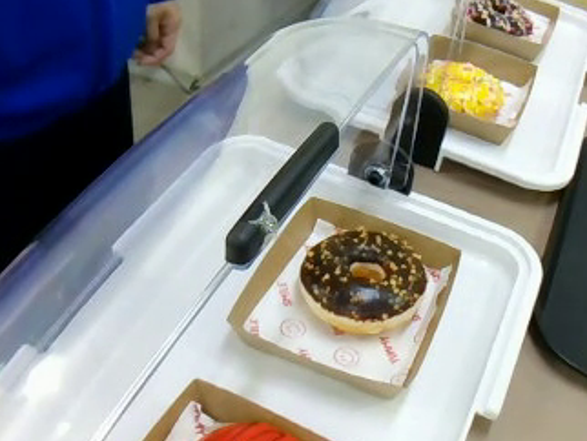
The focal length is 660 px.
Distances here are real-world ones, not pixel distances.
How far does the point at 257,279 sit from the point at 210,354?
6.4 cm

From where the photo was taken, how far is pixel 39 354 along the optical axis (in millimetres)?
422

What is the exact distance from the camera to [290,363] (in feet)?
1.48

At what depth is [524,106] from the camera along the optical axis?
69.1 cm

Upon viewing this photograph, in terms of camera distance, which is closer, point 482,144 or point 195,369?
point 195,369

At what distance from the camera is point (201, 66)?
7.588ft

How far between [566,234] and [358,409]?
0.910 ft

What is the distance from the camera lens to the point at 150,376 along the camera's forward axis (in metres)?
0.44

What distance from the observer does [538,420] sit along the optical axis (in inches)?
16.97

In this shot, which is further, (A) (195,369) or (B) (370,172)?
(B) (370,172)

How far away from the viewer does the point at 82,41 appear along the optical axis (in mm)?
673

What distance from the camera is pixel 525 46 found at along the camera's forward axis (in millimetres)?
781

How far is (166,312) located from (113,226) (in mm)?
77

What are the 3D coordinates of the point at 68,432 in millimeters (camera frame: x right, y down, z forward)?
(-150, 136, 402)

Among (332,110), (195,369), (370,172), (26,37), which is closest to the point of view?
(332,110)

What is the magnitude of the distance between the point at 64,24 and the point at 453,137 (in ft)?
1.35

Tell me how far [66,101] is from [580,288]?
0.56 metres

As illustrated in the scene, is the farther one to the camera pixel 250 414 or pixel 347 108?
pixel 250 414

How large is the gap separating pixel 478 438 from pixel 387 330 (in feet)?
0.32

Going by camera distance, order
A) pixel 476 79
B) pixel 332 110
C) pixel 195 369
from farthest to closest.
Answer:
1. pixel 476 79
2. pixel 195 369
3. pixel 332 110

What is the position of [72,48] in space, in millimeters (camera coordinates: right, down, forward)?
(-237, -186, 665)

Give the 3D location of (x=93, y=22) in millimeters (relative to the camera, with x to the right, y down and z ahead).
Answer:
(-218, -217, 678)

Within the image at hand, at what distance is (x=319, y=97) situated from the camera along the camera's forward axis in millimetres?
358
